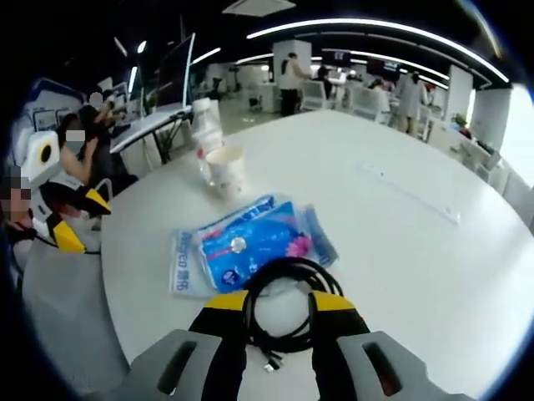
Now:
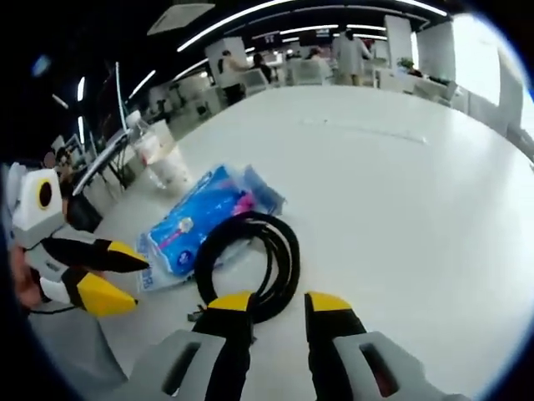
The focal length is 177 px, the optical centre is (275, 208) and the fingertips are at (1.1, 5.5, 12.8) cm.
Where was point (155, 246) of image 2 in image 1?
[203, 257]
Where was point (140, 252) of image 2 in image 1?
[179, 252]
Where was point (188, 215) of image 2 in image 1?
[243, 236]
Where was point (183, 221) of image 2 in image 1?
[236, 240]
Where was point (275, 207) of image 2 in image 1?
[328, 260]
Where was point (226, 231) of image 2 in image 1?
[277, 268]
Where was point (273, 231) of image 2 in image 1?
[320, 281]
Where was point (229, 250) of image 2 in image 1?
[277, 285]
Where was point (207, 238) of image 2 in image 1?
[258, 269]
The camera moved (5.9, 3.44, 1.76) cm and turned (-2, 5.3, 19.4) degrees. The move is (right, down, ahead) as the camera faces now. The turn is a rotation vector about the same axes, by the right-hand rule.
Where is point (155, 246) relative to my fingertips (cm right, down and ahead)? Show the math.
Same point in image 1: (203, 257)
Lens distortion: too large to triangulate
Estimated depth ≈ 16.6 cm
Right of the camera ≈ -13.8 cm
Down from the camera ≈ 4.4 cm
Offset = (right, down, depth) − fingertips = (-13.8, 4.4, 16.6) − (1.1, 5.5, 12.8) = (-14.9, -1.1, 3.8) cm
Would closing now pinch that exact spot? no
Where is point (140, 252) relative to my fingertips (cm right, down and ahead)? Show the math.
Same point in image 1: (179, 252)
Lens distortion: too large to triangulate
Estimated depth ≈ 18.2 cm
Right of the camera ≈ -18.2 cm
Down from the camera ≈ 6.0 cm
Offset = (right, down, depth) − fingertips = (-18.2, 6.0, 18.2) − (1.1, 5.5, 12.8) = (-19.3, 0.5, 5.4) cm
Would closing now pinch that exact spot? no
